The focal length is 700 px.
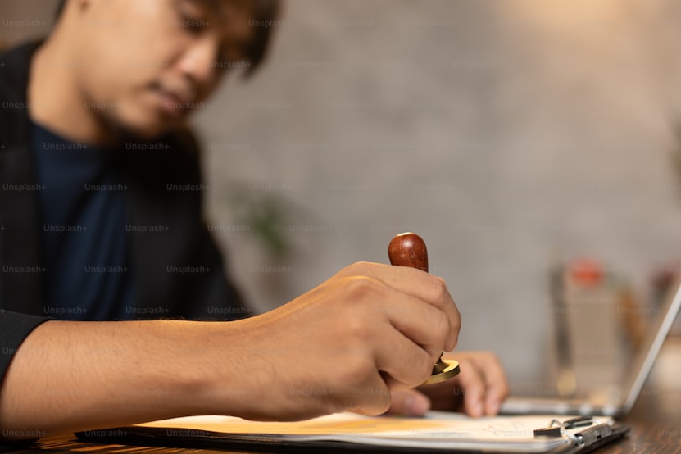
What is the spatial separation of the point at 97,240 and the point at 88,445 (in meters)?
1.03

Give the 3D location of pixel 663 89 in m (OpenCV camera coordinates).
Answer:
(1.29, -0.55, 2.77)

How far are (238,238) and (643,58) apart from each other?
1.84 meters

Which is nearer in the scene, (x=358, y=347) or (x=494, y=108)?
(x=358, y=347)

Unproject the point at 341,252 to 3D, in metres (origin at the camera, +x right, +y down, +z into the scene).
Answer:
(0.00, 0.11, 3.05)

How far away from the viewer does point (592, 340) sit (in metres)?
2.40

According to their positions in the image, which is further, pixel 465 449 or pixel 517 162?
pixel 517 162

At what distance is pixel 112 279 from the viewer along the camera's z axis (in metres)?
1.54

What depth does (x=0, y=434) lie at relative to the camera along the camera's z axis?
0.55 m

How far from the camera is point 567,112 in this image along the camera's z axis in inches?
112

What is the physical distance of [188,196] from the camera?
1.67 metres

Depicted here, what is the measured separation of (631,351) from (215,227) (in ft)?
5.80

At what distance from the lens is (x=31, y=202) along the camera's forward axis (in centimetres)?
126

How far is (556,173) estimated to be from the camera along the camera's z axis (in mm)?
2848

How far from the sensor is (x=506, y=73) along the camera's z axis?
9.60 ft

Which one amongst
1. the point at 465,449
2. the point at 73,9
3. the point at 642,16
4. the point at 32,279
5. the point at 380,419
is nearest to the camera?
the point at 465,449

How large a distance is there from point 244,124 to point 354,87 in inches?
21.2

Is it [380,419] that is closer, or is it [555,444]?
[555,444]

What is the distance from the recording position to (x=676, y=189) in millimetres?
2741

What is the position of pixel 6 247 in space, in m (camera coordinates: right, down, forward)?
(-0.58, 0.04, 1.22)

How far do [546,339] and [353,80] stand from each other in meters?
1.37

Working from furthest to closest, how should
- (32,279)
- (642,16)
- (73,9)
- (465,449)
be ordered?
(642,16) > (73,9) > (32,279) > (465,449)

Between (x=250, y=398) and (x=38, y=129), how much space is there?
118 centimetres
